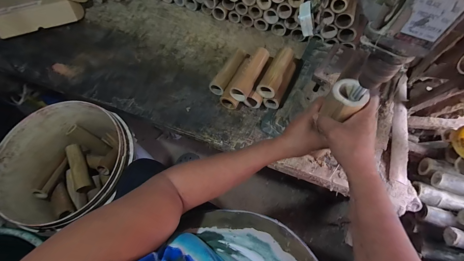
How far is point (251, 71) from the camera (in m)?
0.648
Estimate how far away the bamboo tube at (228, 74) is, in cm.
74.7
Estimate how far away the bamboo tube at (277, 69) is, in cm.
68.6
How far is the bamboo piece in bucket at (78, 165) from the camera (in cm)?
85.2
